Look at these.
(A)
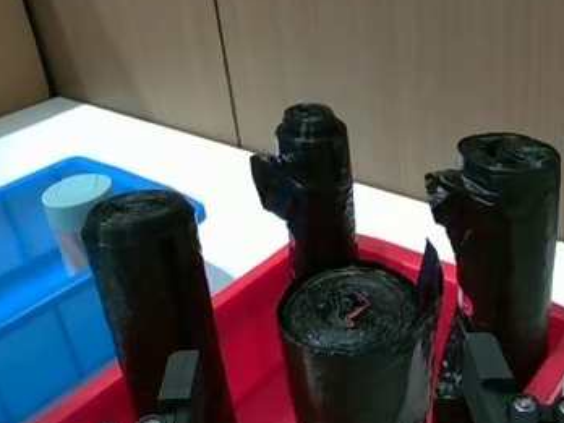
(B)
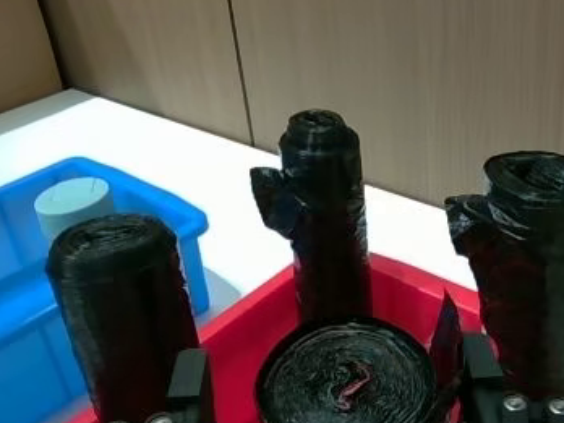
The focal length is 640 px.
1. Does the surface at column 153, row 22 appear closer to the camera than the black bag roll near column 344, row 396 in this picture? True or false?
False
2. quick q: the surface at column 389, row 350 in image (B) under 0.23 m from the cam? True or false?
True
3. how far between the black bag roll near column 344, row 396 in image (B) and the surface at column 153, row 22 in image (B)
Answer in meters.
0.634 m
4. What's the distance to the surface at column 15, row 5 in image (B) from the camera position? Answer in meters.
0.846 m
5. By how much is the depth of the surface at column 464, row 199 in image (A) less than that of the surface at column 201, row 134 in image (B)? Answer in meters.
0.456 m
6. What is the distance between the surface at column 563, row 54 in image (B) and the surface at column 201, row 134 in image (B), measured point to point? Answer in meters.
0.427 m
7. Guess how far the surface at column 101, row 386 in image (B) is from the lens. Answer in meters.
0.243 m
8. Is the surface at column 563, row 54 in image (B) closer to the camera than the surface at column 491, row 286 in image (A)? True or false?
False
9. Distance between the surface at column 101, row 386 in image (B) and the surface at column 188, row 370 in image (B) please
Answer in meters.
0.101 m
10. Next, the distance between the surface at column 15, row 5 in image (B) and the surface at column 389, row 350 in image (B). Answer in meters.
0.841 m
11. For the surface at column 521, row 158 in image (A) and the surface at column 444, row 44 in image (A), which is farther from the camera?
The surface at column 444, row 44 in image (A)
